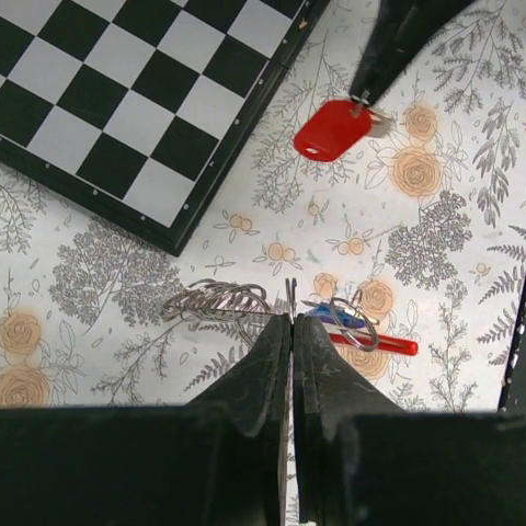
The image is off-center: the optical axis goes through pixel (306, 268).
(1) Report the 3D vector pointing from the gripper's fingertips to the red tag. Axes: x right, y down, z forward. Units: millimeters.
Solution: (15, -76, 41)
